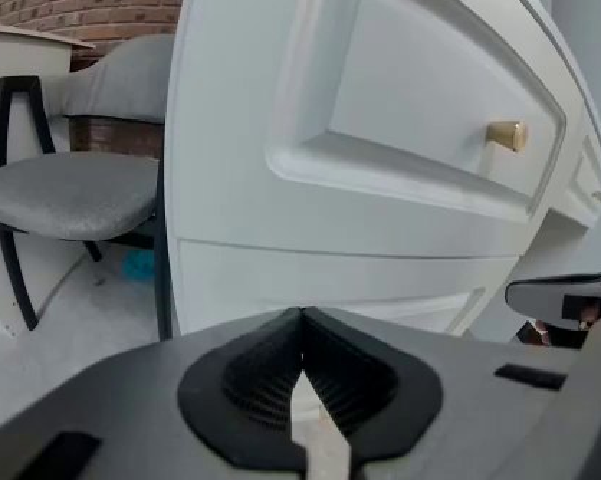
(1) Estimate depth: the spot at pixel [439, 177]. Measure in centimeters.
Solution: 12.6 cm.
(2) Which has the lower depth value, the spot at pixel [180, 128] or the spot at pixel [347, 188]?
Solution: It's the spot at pixel [180, 128].
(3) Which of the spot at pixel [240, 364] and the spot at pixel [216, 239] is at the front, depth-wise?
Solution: the spot at pixel [240, 364]
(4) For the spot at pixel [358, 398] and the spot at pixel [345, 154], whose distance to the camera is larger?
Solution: The spot at pixel [345, 154] is the more distant one.
